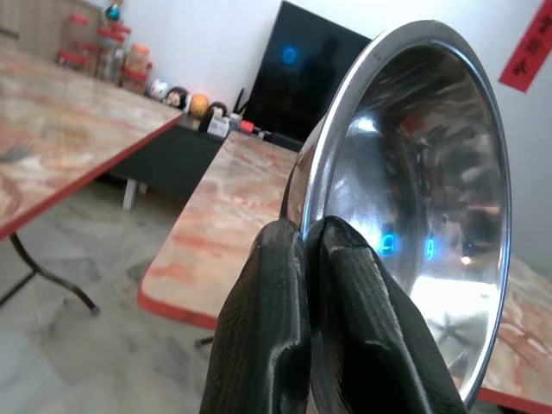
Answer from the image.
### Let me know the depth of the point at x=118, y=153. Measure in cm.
About 60.4 centimeters from the camera.

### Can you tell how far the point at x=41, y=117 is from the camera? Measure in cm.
That's 62.2 centimeters.

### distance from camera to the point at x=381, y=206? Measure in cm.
About 17.8 centimeters.

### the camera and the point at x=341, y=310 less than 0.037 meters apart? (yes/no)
no

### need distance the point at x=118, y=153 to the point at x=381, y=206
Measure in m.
My estimate is 0.548 meters.

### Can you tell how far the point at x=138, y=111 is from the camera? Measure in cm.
89.7 centimeters from the camera.

